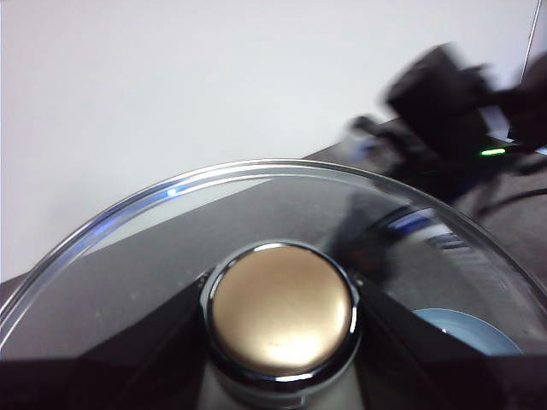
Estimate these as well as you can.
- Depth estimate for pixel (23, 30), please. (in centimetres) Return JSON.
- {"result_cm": 59.1}
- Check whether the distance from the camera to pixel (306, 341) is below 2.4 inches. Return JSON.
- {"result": false}
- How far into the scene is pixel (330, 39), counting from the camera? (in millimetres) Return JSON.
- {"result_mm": 936}
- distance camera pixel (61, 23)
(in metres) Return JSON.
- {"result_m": 0.615}
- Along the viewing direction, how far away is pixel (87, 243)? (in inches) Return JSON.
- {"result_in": 7.6}
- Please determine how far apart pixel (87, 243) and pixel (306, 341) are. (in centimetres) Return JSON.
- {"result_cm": 14.5}
